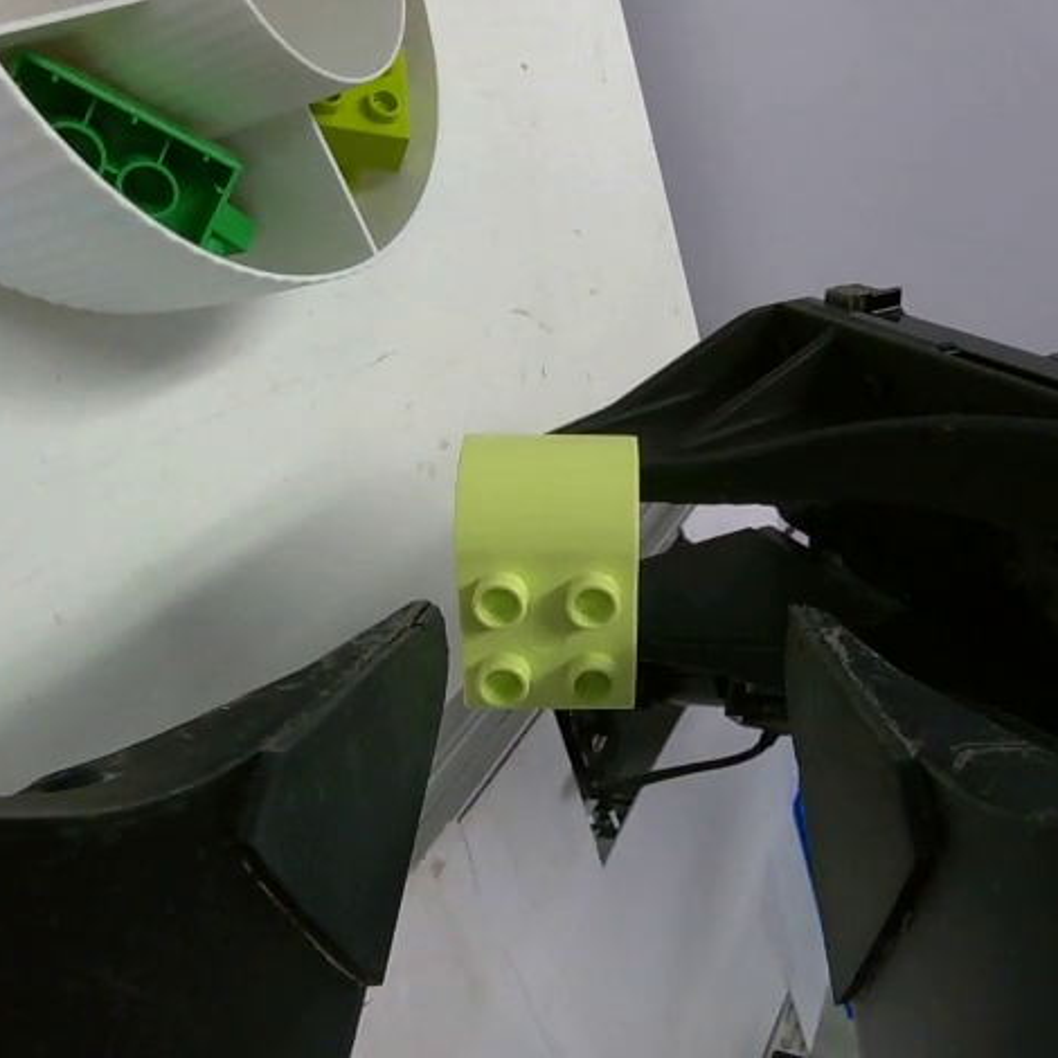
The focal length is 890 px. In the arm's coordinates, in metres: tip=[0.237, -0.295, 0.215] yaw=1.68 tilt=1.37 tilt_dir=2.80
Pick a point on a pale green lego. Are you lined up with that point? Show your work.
Pale green lego: at (545, 570)
Spot straight below the gripper: (576, 627)
Gap right in the picture ≈ -0.003 m
Gap up in the picture ≈ 0.009 m
Picture right, in the arm's axes = (cos(yaw), sin(yaw)) = (cos(1.68), sin(1.68)) = (-0.109, 0.994)
Picture up, in the arm's axes = (-sin(yaw), cos(yaw)) = (-0.994, -0.109)
Move = gap right × picture right + gap up × picture up = -0.003 × (-0.109, 0.994) + 0.009 × (-0.994, -0.109) = (-0.009, -0.004) m
Target = tip + move = (0.237, -0.295) + (-0.009, -0.004) = (0.228, -0.299) m
Distance to move = √((-0.009)² + (-0.004)²) = 0.010 m
Lined up (within 0.02 m)? 0.010 < 0.02, so yes
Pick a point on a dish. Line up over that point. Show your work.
Dish: at (212, 259)
Spot straight below the gripper: (576, 627)
Gap right in the picture ≈ -0.008 m
Gap up in the picture ≈ 0.086 m
Picture right, in the arm's axes = (cos(yaw), sin(yaw)) = (cos(1.68), sin(1.68)) = (-0.109, 0.994)
Picture up, in the arm's axes = (-sin(yaw), cos(yaw)) = (-0.994, -0.109)
Move = gap right × picture right + gap up × picture up = -0.008 × (-0.109, 0.994) + 0.086 × (-0.994, -0.109) = (-0.085, -0.017) m
Target = tip + move = (0.237, -0.295) + (-0.085, -0.017) = (0.152, -0.312) m
Distance to move = √((-0.085)² + (-0.017)²) = 0.087 m
Lined up already (within 0.02 m)? 0.087 ≥ 0.02, so no
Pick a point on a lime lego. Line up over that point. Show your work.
Lime lego: at (370, 113)
Spot straight below the gripper: (576, 627)
Gap right in the picture ≈ 0.038 m (measured parallel to the ground, though from here the point appears left of the landing spot)
Gap up in the picture ≈ 0.154 m
Picture right, in the arm's axes = (cos(yaw), sin(yaw)) = (cos(1.68), sin(1.68)) = (-0.109, 0.994)
Picture up, in the arm's axes = (-sin(yaw), cos(yaw)) = (-0.994, -0.109)
Move = gap right × picture right + gap up × picture up = 0.038 × (-0.109, 0.994) + 0.154 × (-0.994, -0.109) = (-0.157, 0.021) m
Target = tip + move = (0.237, -0.295) + (-0.157, 0.021) = (0.080, -0.274) m
Distance to move = √((-0.157)² + 0.021²) = 0.158 m
Lined up already (within 0.02 m)? 0.158 ≥ 0.02, so no
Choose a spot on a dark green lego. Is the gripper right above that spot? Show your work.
Dark green lego: at (133, 147)
Spot straight below the gripper: (576, 627)
Gap right in the picture ≈ -0.018 m
Gap up in the picture ≈ 0.115 m
Picture right, in the arm's axes = (cos(yaw), sin(yaw)) = (cos(1.68), sin(1.68)) = (-0.109, 0.994)
Picture up, in the arm's axes = (-sin(yaw), cos(yaw)) = (-0.994, -0.109)
Move = gap right × picture right + gap up × picture up = -0.018 × (-0.109, 0.994) + 0.115 × (-0.994, -0.109) = (-0.112, -0.030) m
Target = tip + move = (0.237, -0.295) + (-0.112, -0.030) = (0.125, -0.325) m
Distance to move = √((-0.112)² + (-0.030)²) = 0.116 m
Lined up (within 0.02 m)? 0.116 ≥ 0.02, so no
